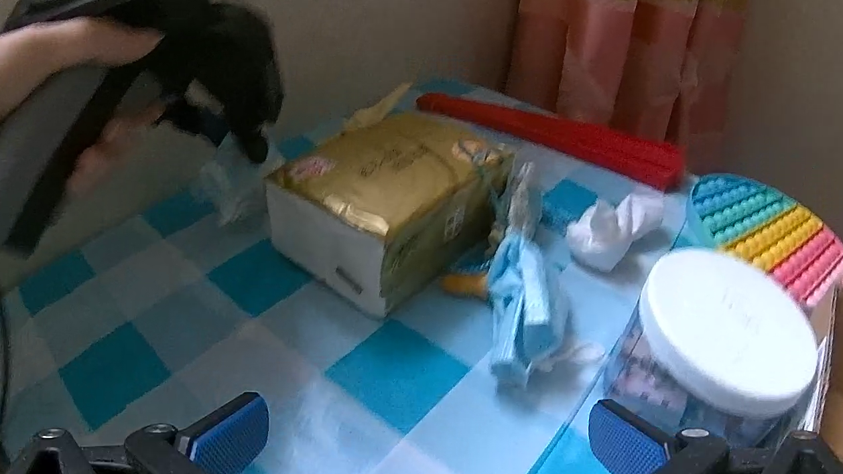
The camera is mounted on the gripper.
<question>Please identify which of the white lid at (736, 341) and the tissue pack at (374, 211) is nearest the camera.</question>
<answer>white lid</answer>
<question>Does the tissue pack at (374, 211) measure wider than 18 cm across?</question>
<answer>No</answer>
